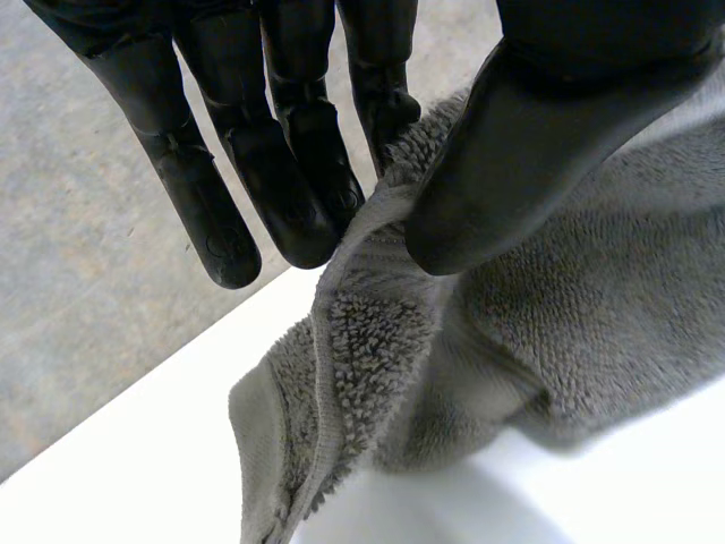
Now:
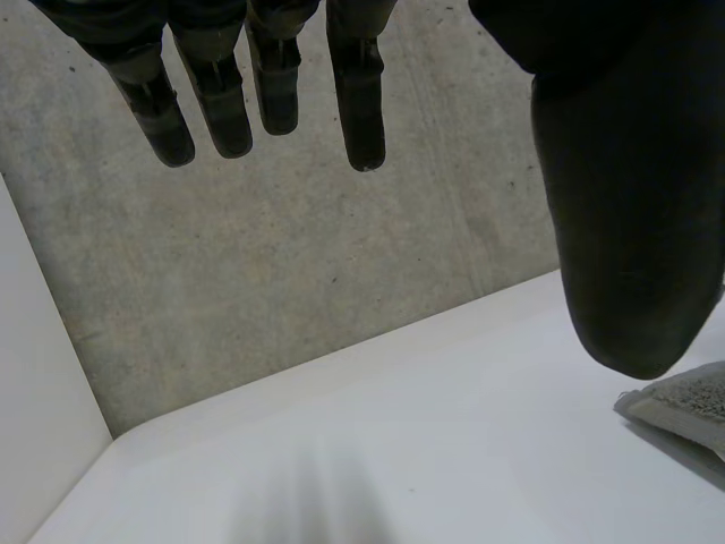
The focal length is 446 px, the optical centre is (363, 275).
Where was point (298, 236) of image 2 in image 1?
[125, 208]
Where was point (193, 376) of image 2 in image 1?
[49, 408]
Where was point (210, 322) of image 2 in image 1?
[47, 340]
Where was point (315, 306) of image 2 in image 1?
[174, 282]
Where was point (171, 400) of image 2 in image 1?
[31, 444]
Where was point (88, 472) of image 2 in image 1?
out of view
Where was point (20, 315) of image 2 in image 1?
out of view
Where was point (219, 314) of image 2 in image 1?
[55, 327]
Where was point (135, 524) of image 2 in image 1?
out of view
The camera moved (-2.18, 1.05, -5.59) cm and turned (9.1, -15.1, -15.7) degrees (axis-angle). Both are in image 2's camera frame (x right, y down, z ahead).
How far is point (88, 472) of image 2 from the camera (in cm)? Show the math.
Match in image 1: out of view, so can't triangulate
Depth: about 48.9 cm
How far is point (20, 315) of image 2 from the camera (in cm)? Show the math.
Match in image 1: out of view, so can't triangulate
Depth: about 49.4 cm
